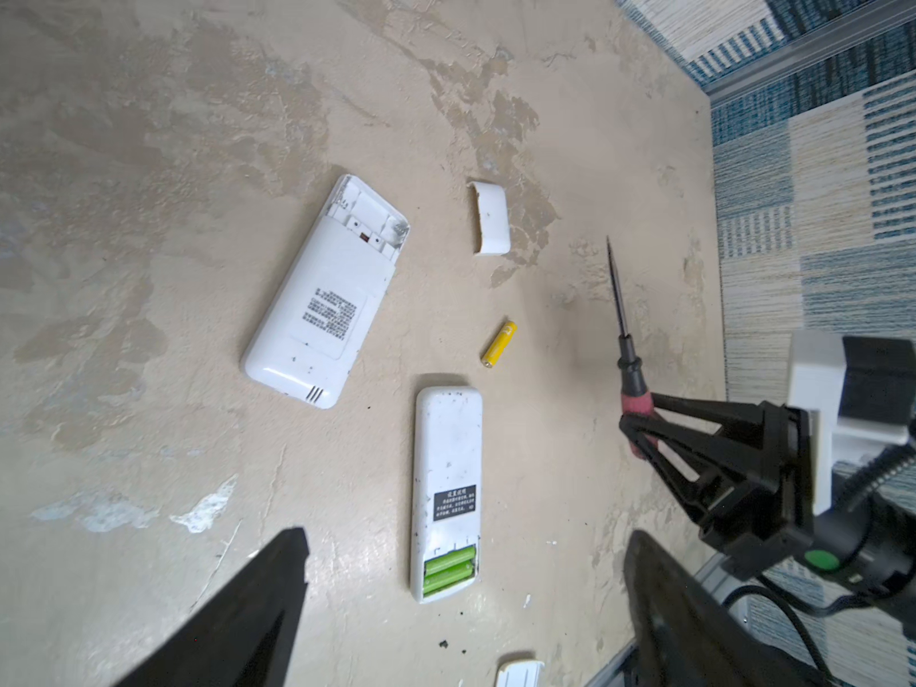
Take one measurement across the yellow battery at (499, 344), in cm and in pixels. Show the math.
Real span ≈ 4.3 cm
Edges: (485, 366), (513, 323)
Apparent span = √((513 - 485)² + (366 - 323)²) = 51 px
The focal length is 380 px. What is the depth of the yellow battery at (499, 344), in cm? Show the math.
Depth = focal length × real span / apparent span = 380 × 4.3 / 51 = 32.0 cm
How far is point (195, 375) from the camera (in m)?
0.193
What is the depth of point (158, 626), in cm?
17.9
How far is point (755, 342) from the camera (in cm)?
66.0
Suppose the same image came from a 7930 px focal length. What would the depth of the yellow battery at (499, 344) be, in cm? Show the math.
Depth = focal length × real span / apparent span = 7930 × 4.3 / 51 = 668.6 cm
